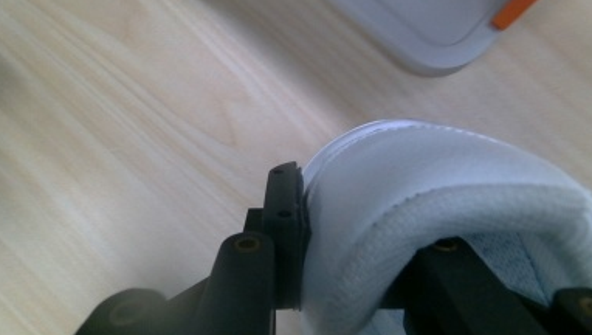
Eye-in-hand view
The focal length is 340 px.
<question>From the camera's point of view, which is nearer: point (196, 236) or the white padded collar at (431, 216)? Use a full sentence.</question>
<answer>From the camera's viewpoint, the closer of point (196, 236) and the white padded collar at (431, 216) is the white padded collar at (431, 216).</answer>
<question>How far back from the lens is point (347, 31)? Use a full sentence.</question>
<answer>The distance between the lens and point (347, 31) is 0.162 m.</answer>
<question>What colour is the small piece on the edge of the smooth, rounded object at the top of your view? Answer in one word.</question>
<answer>Orange</answer>
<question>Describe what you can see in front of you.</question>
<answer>Your black gripper is at the curved, padded edge of a pale fabric item that looks like the heel of a shoe or slipper. Beneath it is a light wood-grain surface. At the top is part of a smooth grey object with a rounded corner and a small orange piece on its edge.</answer>
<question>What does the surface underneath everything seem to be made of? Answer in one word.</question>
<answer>Wood</answer>
